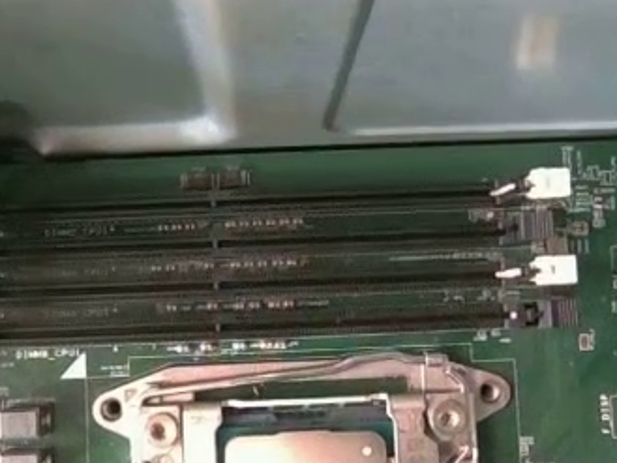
the camera and the point at <4, 355> more than 33 cm apart?
(1) Yes (2) No
2
From the viewpoint of this shot, is the lowered cover @ <306, 402> under 40 cm away?
(1) Yes (2) No
1
So how far away from us is the point at <25, 267> in this picture?
(1) 18 cm (2) 9 cm
1
Camera distance of the point at <224, 283>?
(1) 10 cm (2) 3 cm (3) 6 cm (4) 18 cm
4
